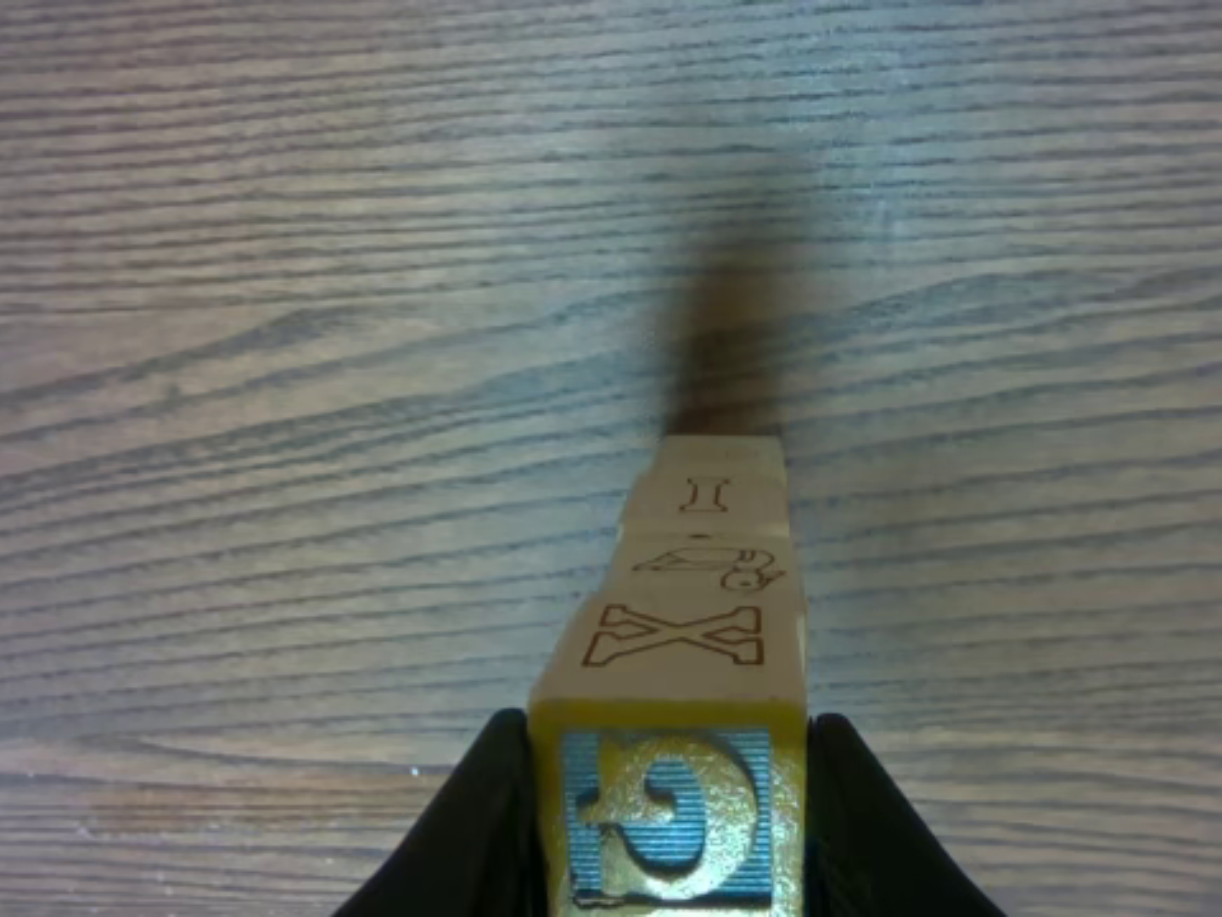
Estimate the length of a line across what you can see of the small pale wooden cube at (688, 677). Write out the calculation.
Actual size: about 2.9 cm
Edge pixels: (540, 677), (803, 677)
Apparent size = 803 - 540 = 263 px
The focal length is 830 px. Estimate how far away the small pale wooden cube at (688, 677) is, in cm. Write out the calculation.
Depth = focal length * actual size / apparent size = 830 * 2.9 / 263 = 9.2 cm
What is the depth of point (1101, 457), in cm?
19.9
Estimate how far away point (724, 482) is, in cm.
16.7
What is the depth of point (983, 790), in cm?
22.6
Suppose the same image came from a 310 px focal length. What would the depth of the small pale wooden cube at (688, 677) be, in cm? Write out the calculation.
Depth = focal length * actual size / apparent size = 310 * 2.9 / 263 = 3.4 cm
